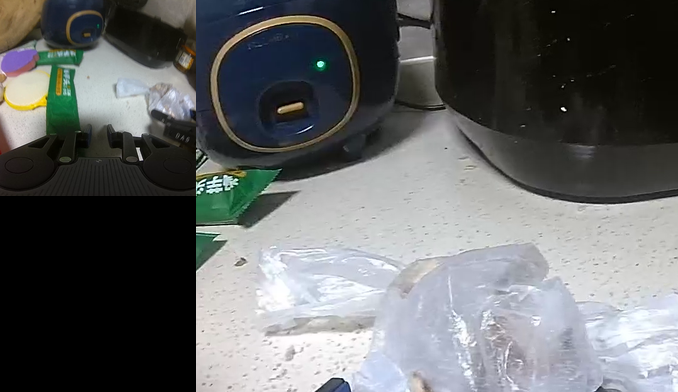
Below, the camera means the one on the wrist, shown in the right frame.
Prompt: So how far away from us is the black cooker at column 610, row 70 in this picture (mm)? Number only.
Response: 245

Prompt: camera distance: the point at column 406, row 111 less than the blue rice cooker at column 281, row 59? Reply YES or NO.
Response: NO

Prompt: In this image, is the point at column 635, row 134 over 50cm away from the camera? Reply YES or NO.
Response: NO

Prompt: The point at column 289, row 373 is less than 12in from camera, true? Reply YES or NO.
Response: YES

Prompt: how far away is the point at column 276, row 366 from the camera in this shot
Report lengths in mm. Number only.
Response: 190

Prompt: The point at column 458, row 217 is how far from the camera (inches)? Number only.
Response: 12

